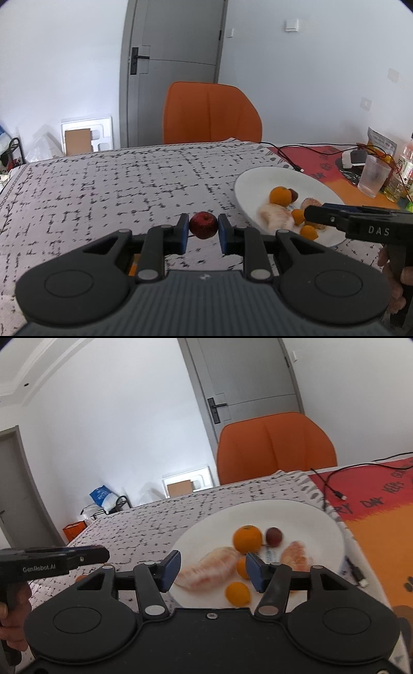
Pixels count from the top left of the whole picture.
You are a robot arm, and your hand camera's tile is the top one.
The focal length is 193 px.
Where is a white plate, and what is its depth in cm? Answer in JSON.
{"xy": [248, 188], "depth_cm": 30.8}
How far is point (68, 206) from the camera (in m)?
0.240
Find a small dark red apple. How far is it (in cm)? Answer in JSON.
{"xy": [203, 225], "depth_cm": 12.8}
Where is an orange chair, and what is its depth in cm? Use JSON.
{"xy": [210, 113], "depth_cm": 79.8}
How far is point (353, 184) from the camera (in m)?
0.441
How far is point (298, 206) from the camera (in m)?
0.311
